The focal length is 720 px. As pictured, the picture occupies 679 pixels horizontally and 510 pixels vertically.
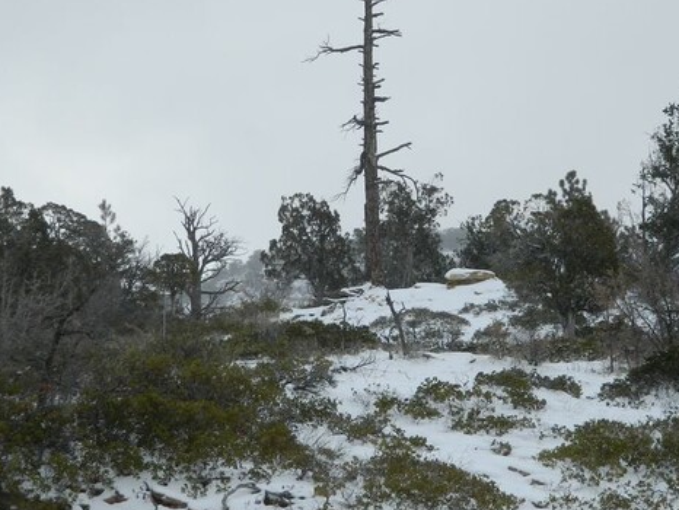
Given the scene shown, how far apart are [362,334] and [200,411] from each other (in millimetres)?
6851

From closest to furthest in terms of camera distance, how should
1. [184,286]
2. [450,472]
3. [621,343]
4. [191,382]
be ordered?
[450,472] < [191,382] < [621,343] < [184,286]

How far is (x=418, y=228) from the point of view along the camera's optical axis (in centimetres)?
3798

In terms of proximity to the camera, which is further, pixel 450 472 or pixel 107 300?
pixel 107 300

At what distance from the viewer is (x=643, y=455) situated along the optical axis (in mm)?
8102

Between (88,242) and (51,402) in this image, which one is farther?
(88,242)

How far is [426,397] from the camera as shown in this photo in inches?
435

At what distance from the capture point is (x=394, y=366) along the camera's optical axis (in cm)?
1324

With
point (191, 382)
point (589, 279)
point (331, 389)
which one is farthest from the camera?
point (589, 279)

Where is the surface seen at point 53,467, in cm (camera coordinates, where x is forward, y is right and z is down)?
(754, -288, 213)

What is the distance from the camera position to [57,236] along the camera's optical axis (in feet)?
70.6

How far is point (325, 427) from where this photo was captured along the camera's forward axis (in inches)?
378

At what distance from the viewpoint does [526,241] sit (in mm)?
19468

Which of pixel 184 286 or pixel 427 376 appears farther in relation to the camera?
pixel 184 286

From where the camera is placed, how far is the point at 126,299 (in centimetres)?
2166

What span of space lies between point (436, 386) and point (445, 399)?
0.40 meters

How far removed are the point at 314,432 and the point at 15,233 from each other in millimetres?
14053

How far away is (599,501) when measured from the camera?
746cm

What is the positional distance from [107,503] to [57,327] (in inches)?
132

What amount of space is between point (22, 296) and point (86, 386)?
2.84 meters

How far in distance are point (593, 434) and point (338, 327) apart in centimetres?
720

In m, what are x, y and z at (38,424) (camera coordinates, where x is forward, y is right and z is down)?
(7.80, -3.15, 1.77)

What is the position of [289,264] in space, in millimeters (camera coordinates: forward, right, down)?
(33024, -2266, 400)
